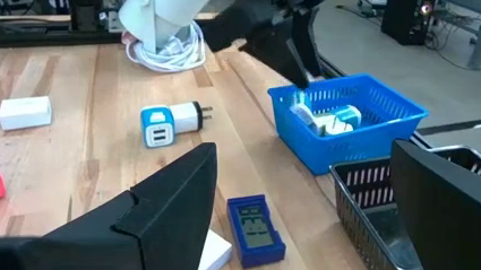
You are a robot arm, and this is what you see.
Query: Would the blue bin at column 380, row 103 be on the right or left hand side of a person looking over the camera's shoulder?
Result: Right
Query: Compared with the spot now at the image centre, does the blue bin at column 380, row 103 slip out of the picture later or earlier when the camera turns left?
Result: Earlier
